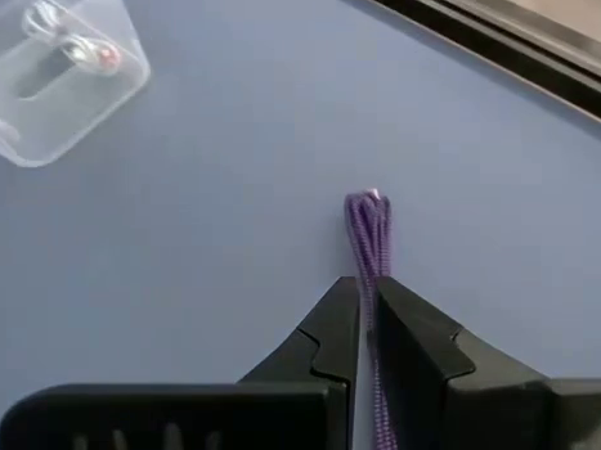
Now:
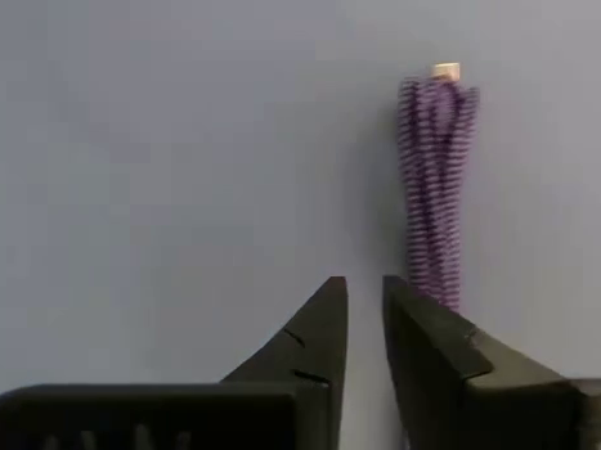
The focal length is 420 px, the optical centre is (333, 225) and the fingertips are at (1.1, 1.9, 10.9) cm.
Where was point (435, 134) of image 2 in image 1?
[369, 220]
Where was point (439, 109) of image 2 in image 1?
[368, 209]
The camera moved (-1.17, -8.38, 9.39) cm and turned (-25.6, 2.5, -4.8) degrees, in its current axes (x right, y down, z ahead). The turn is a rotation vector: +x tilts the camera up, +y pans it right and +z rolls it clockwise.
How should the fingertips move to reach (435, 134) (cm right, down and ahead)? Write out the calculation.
Same point in image 1: (369, 220)
Lens distortion: small
Corrected for the turn = (369, 220) rotated by (25.6, -2.5, 4.8) degrees = (362, 21)
Shift in y = 21 - 134 = -113 px
Pixels from centre = 21 - 225 = -204 px
Depth = (focal length * move down - pixels from centre * move ahead) / shift = (420 * (-8.38) - (-204) * 9.39) / (-113) = (-3519.6 - (-1915.56)) / (-113) = -1604.04 / (-113) = 14.2 cm
Right of the camera = (x - centre x) * depth / focal length = (435 - 333) * 14.2 / 420 = 3.4 cm
Down from the camera = (y - centre y) * depth / focal length = (134 - 225) * 14.2 / 420 = -3.1 cm
Offset = (right, down, depth) - fingertips = (3.4, -3.1, 14.2) - (1.1, 1.9, 10.9) = (2.3, -5.0, 3.3) cm
Between the fingers? no
